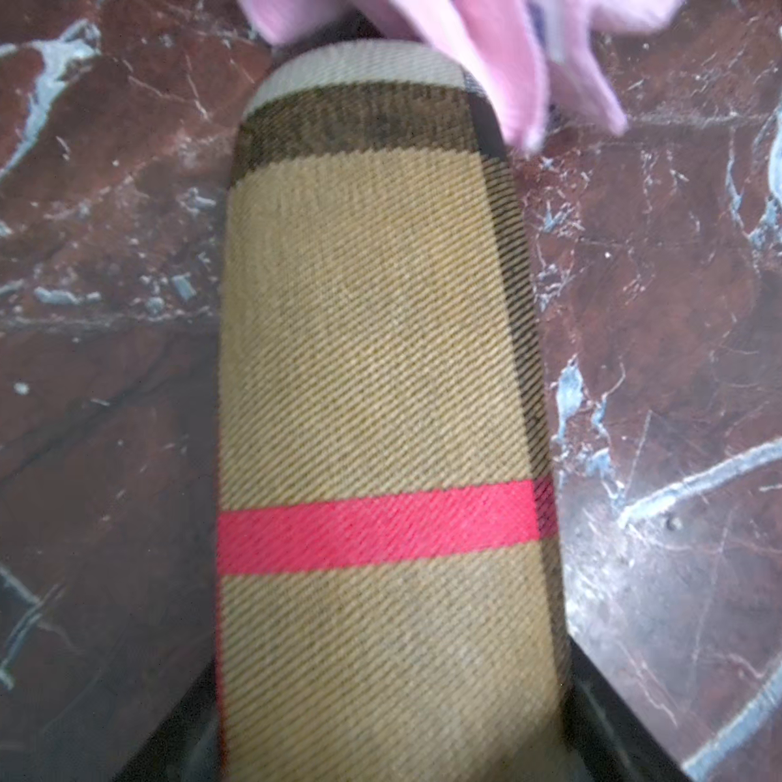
* **measured depth of the cloth at x=490, y=47:** 10.8 cm
* **gripper line to the cloth at x=490, y=47, vertical (wrist cam):** up: 10.9 cm
* **planar end effector move to the eyeglass case at x=382, y=378:** left: 0.2 cm / up: 5.7 cm
